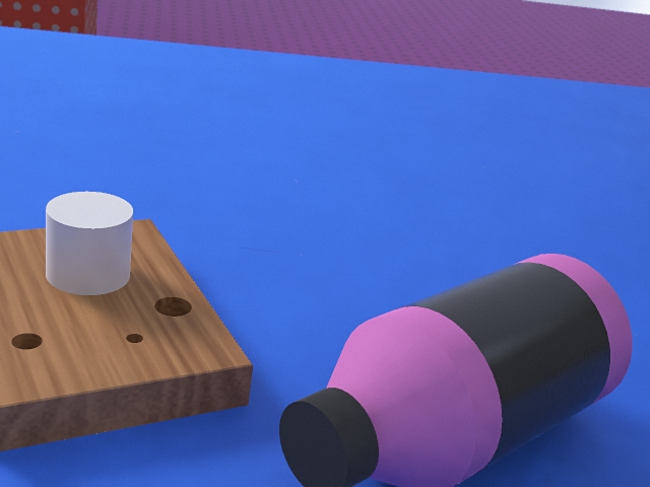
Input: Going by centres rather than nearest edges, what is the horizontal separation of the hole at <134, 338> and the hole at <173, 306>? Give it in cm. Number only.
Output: 2.7
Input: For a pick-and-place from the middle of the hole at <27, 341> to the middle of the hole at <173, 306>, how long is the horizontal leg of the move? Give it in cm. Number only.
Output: 5.7
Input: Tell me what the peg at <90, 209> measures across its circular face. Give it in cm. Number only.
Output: 3.3
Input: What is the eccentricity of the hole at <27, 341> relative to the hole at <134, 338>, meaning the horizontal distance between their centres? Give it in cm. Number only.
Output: 3.7
